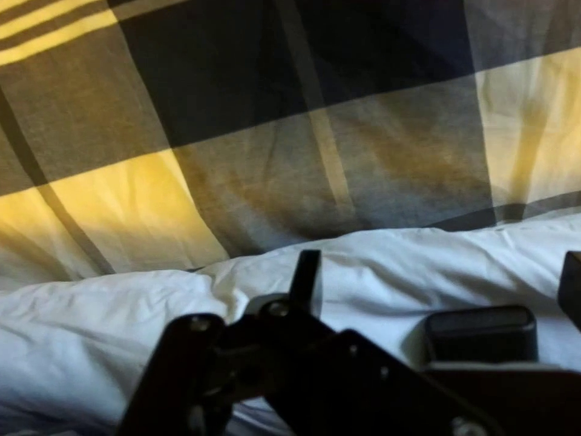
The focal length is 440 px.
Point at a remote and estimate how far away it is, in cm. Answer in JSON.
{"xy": [482, 335], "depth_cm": 20.8}
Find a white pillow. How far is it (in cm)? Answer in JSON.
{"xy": [116, 339], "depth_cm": 21.6}
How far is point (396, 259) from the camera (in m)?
0.22
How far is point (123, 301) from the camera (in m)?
0.23
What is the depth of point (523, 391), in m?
0.09
